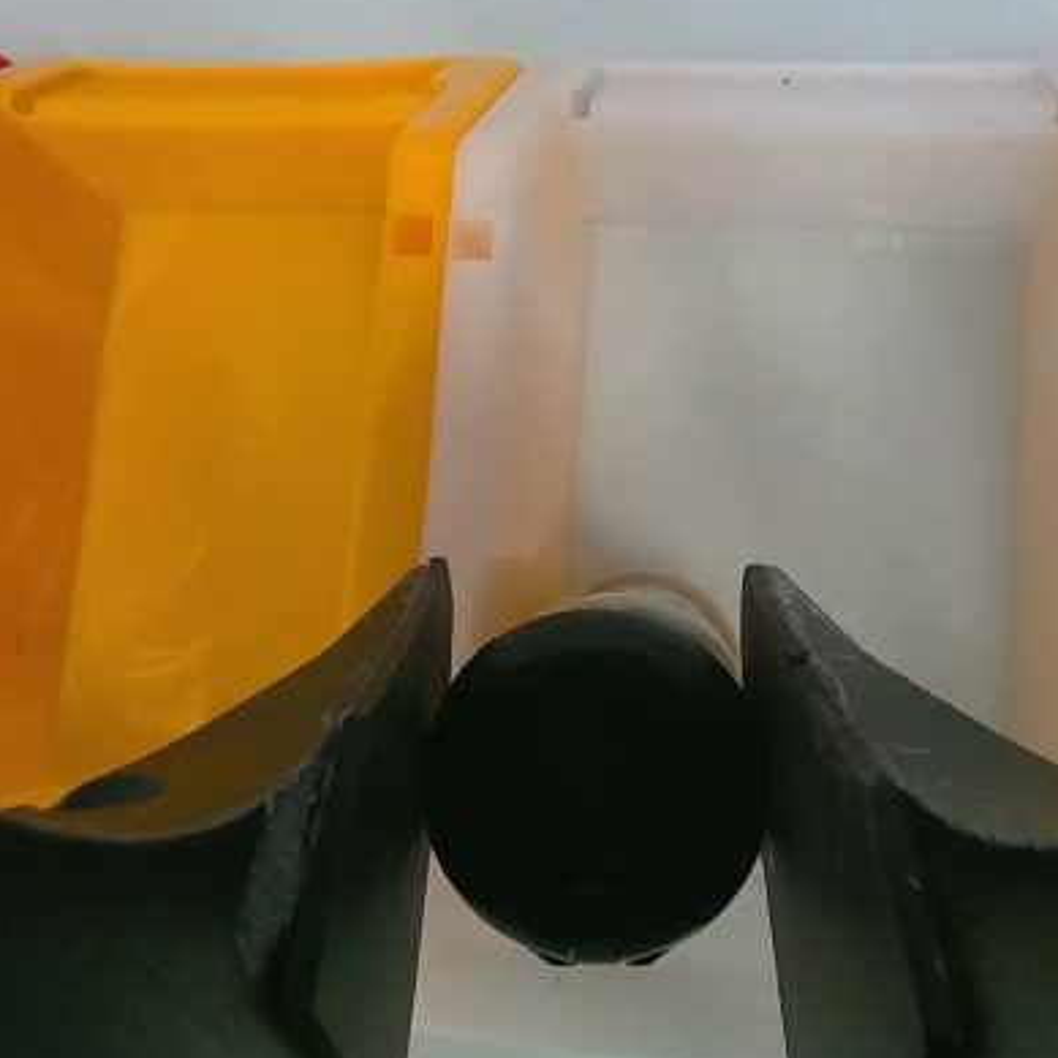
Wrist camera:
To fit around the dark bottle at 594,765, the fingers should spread 3.7 cm.
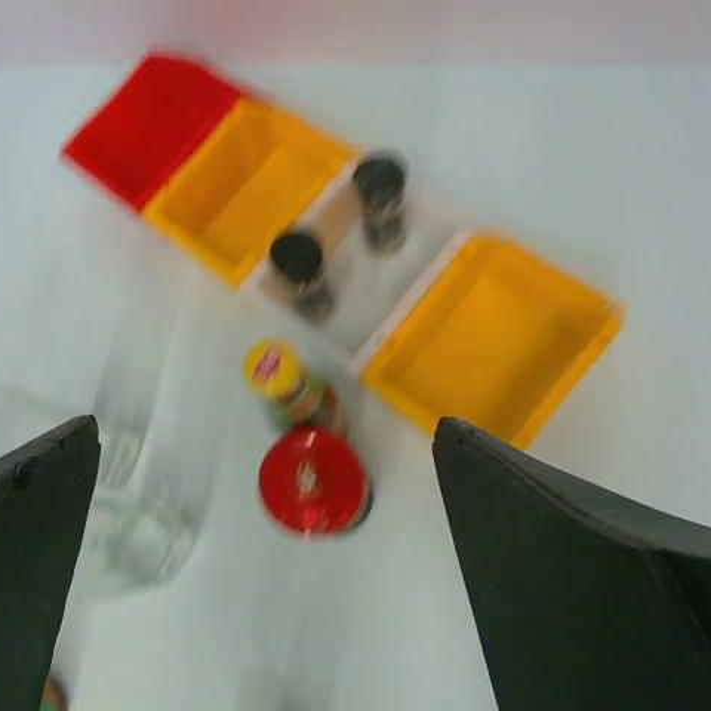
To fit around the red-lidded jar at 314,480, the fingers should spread 6.6 cm.
